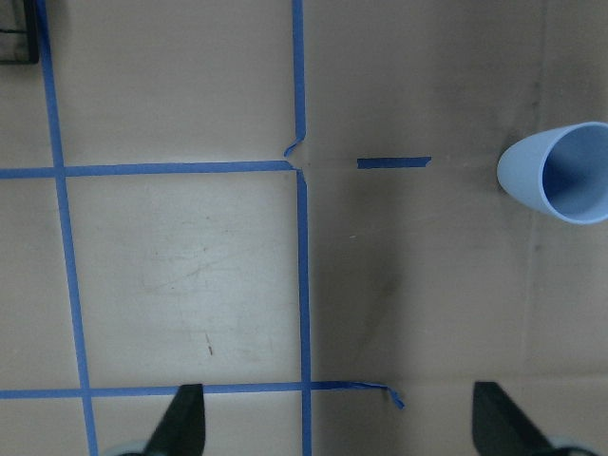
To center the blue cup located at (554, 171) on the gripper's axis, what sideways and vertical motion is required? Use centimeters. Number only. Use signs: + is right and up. 23.3, 8.6
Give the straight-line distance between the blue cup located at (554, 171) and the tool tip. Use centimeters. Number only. 37.6
